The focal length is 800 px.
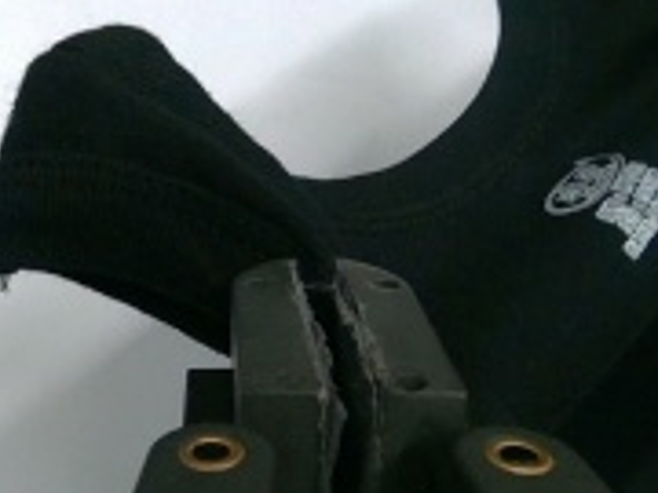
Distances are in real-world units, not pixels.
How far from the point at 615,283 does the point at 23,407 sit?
0.502 feet

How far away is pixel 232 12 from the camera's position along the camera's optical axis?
1.083ft

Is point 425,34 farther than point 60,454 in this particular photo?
Yes

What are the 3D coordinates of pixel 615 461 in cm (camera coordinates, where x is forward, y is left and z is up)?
(23.8, -8.3, -6.3)

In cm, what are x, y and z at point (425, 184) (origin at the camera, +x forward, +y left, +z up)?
(15.8, -1.8, 1.2)

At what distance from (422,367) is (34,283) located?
0.578ft

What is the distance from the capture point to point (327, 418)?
3.18 inches

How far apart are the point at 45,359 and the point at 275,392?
0.519ft

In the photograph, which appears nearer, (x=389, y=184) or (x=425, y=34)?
(x=389, y=184)

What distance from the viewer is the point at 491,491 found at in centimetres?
6.8

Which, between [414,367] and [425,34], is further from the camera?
[425,34]

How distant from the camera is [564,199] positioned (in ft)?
0.489

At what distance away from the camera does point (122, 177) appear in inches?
4.18

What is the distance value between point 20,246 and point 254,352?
0.130 feet

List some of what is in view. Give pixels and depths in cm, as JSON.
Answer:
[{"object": "small white logo", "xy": [619, 191], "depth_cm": 15.0}]

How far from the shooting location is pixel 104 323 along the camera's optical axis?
0.229m

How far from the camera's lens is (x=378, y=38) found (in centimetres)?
34.1

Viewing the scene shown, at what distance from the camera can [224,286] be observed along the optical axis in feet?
0.375
